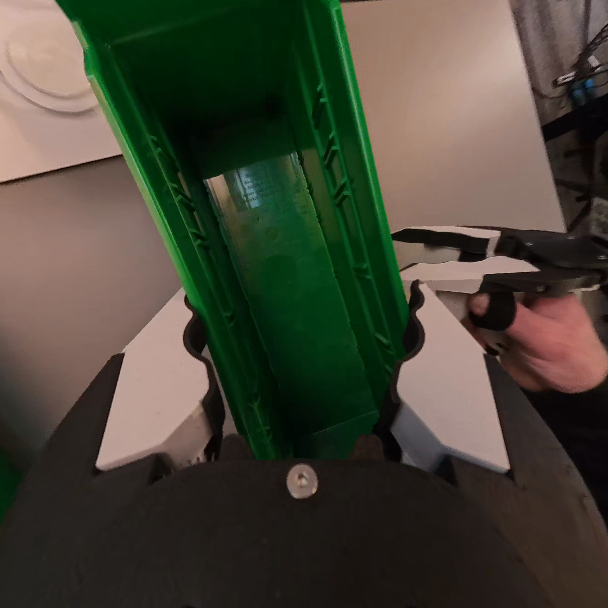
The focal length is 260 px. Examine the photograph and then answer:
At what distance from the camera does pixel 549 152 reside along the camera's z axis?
5.778 feet

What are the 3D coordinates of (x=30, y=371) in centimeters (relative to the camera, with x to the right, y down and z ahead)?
(-25.7, 6.4, 24.0)

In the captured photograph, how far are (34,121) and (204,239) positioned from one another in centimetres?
24.5

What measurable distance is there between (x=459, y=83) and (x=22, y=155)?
1.829 feet

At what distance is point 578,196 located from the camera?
74.39 inches

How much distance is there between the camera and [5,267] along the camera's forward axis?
23.2 cm

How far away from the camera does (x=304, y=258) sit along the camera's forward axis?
202mm

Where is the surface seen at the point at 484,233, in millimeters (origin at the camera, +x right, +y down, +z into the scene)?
(174, -68, 245)

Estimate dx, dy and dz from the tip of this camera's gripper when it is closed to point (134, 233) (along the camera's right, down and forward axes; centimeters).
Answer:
(-17.5, -5.7, 11.2)

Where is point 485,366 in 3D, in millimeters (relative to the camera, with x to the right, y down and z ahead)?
(56, 19, 79)

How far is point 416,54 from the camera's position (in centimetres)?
36.6

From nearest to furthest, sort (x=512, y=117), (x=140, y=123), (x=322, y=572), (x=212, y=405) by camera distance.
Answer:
1. (x=322, y=572)
2. (x=212, y=405)
3. (x=140, y=123)
4. (x=512, y=117)

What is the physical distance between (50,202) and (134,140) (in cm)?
22.0

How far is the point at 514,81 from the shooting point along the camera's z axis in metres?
0.429

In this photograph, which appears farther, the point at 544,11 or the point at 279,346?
the point at 544,11

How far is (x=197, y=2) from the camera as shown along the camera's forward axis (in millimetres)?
110

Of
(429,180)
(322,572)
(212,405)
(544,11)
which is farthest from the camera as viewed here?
(544,11)

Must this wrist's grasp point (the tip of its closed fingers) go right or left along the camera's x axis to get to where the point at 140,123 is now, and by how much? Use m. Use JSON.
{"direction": "left", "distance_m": 0.076}

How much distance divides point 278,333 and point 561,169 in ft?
8.629

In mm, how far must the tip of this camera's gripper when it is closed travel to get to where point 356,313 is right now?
58

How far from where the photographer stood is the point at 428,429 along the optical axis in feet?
0.202

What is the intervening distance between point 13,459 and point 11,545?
31.0 centimetres

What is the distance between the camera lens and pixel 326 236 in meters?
0.196

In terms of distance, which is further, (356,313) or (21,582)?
(356,313)

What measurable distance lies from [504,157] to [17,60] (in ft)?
2.029

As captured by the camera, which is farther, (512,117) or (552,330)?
(512,117)

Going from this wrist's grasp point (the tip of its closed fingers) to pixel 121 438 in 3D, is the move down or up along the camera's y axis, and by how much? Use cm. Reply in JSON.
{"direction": "down", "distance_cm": 4.7}
